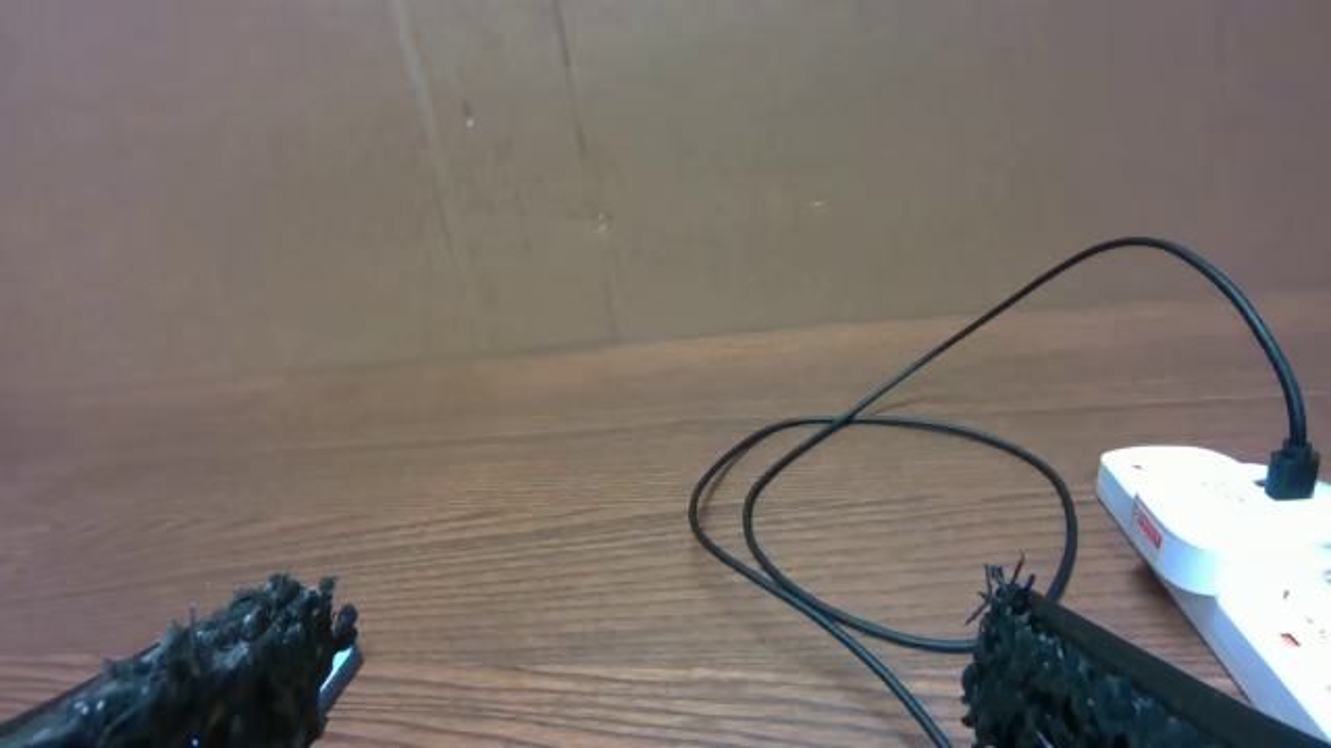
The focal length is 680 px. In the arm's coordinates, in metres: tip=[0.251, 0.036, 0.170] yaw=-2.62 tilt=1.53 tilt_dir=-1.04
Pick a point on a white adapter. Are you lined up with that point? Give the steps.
White adapter: at (1232, 543)
Where the gripper would land if lowered vertically: below the picture
Error right in the picture ≈ 0.198 m
Error up in the picture ≈ 0.130 m
Picture right, in the arm's axes = (cos(yaw), sin(yaw)) = (cos(-2.62), sin(-2.62)) = (-0.867, -0.498)
Picture up, in the arm's axes = (-sin(yaw), cos(yaw)) = (0.498, -0.867)
Move = error right × picture right + error up × picture up = 0.198 × (-0.867, -0.498) + 0.130 × (0.498, -0.867) = (-0.107, -0.211) m
New position = tip + move = (0.251, 0.036) + (-0.107, -0.211) = (0.144, -0.175) m
Distance to move = √((-0.107)² + (-0.211)²) = 0.237 m
Lined up (within 0.02 m)? 0.237 ≥ 0.02, so no
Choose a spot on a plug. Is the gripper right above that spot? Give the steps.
Plug: at (1292, 474)
Where the gripper would land if lowered vertically: below the picture
Error right in the picture ≈ 0.227 m
Error up in the picture ≈ 0.145 m
Picture right, in the arm's axes = (cos(yaw), sin(yaw)) = (cos(-2.62), sin(-2.62)) = (-0.867, -0.498)
Picture up, in the arm's axes = (-sin(yaw), cos(yaw)) = (0.498, -0.867)
Move = error right × picture right + error up × picture up = 0.227 × (-0.867, -0.498) + 0.145 × (0.498, -0.867) = (-0.125, -0.239) m
New position = tip + move = (0.251, 0.036) + (-0.125, -0.239) = (0.126, -0.203) m
Distance to move = √((-0.125)² + (-0.239)²) = 0.270 m
Lined up (within 0.02 m)? 0.270 ≥ 0.02, so no
